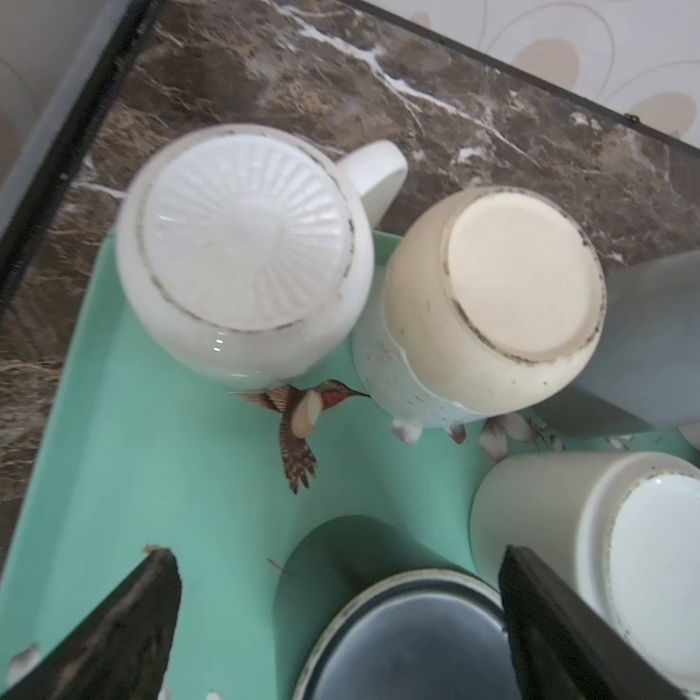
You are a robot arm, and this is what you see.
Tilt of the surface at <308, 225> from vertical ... 87°
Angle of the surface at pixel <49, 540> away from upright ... 40°
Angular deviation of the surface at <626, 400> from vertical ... 8°
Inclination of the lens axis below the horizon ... 71°
